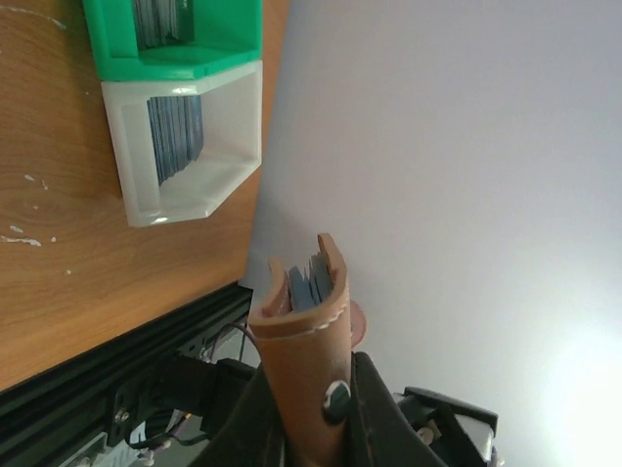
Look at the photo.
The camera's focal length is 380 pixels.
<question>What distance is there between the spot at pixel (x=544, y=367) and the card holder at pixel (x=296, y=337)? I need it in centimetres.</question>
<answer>75.0</answer>
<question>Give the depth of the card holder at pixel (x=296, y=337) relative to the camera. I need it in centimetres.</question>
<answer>6.2</answer>
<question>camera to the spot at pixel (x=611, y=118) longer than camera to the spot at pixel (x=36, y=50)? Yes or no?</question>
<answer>Yes</answer>
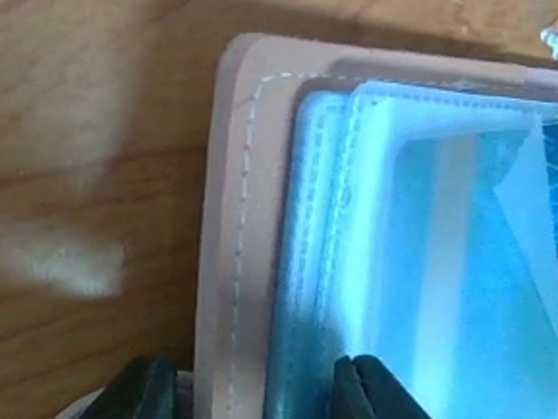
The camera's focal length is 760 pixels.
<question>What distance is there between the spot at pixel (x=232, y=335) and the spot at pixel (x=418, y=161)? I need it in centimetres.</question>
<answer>3.2</answer>
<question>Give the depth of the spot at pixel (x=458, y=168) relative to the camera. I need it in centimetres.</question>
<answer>10.3</answer>
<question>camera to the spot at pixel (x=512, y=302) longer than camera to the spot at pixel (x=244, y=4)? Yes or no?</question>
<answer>Yes</answer>
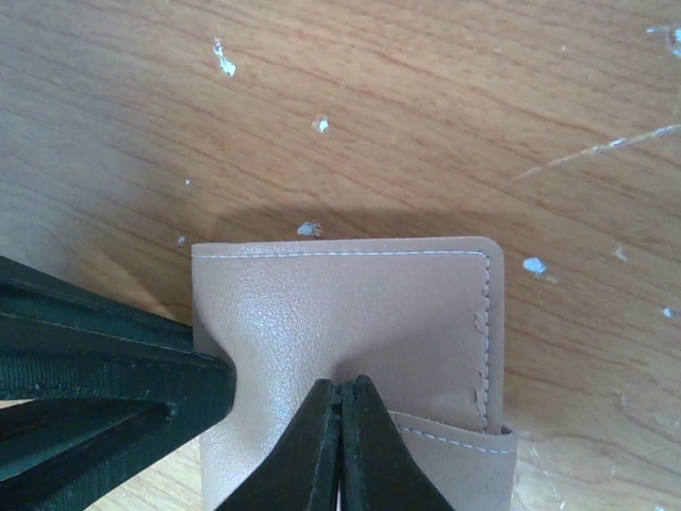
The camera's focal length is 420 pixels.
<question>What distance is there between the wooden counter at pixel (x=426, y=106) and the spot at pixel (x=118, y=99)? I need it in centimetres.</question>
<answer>8.9</answer>
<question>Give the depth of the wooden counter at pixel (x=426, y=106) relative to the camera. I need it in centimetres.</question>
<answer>10.2</answer>
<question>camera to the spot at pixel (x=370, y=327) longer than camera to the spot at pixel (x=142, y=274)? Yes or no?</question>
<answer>No</answer>
